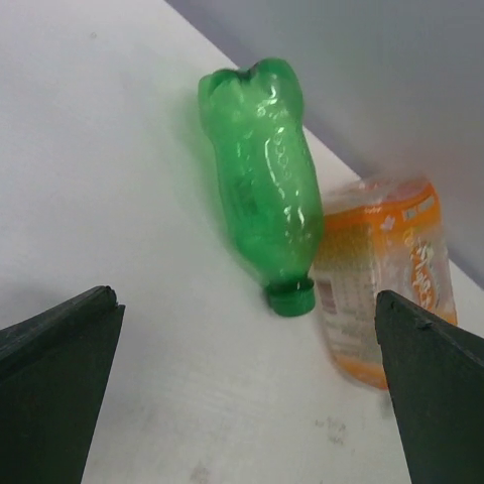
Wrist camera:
**Suppose a calibration error shifted a marker from the orange-labelled bottle at (381, 273) to the green bottle at (267, 190). In which direction is the shift, right or left?
(1) right (2) left**
2

**Which direction should a lid resting on the orange-labelled bottle at (381, 273) be shifted in the image to cover the green bottle at (267, 190) instead, left or right?
(1) left (2) right**
1

**Zoomed in at the bottom of this image and scrolling up, which of the orange-labelled bottle at (381, 273) or the green bottle at (267, 190) comes into view first?
(1) the green bottle (2) the orange-labelled bottle**
2

